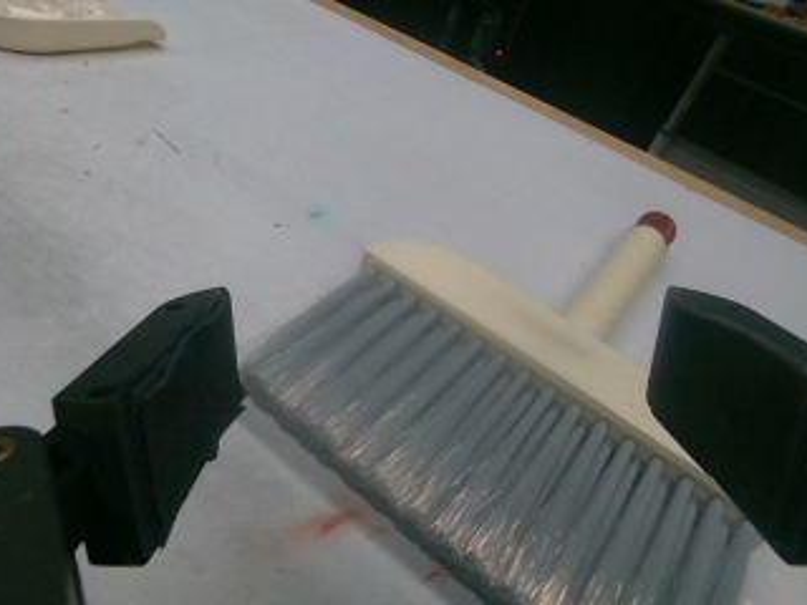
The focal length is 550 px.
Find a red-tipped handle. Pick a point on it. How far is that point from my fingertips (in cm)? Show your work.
Where the fingertips would meet: at (443, 334), depth ~ 11.2 cm
Red-tipped handle: at (624, 270), depth ~ 25.9 cm
Ahead = object depth - fingertip depth = 25.9 - 11.2 = 14.7 cm
Right of the fingertips ~ 9.7 cm
Down from the fingertips ~ -2.1 cm
Distance = sqrt(ahead**2 + right**2 + down**2) = sqrt(14.7**2 + 9.7**2 + (-2.1)**2) = 17.7 cm
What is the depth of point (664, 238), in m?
0.29
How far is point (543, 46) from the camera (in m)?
1.84
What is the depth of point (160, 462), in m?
0.07
